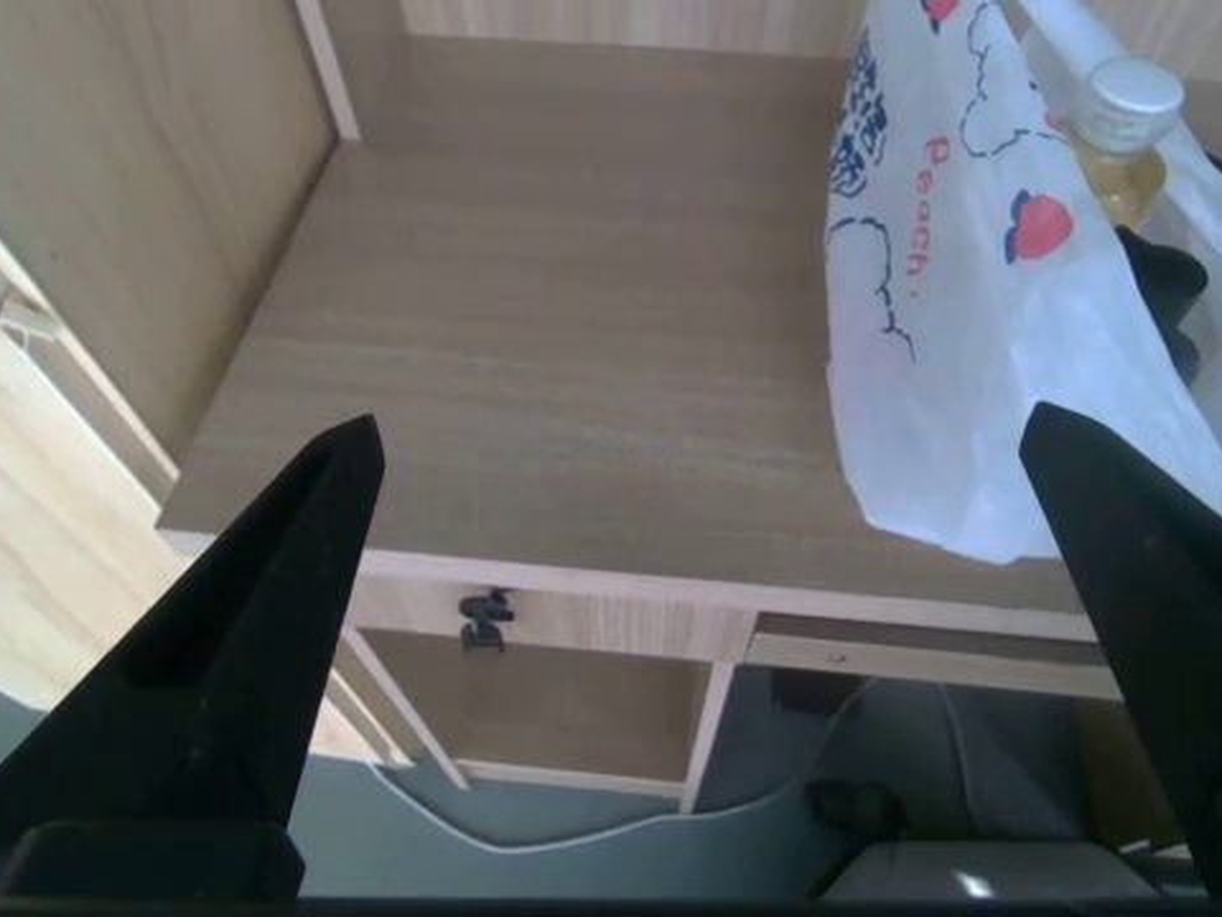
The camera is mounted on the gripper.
**Question:** If I push the bag at pixel (991, 319) from its left side, will it move away from the centre or toward the centre of the photo?
**Answer:** Away from the centre

**Question:** If you faced the camera, which of your ears, right or left, would be farther from the bag at pixel (991, 319)?
**Answer:** Right

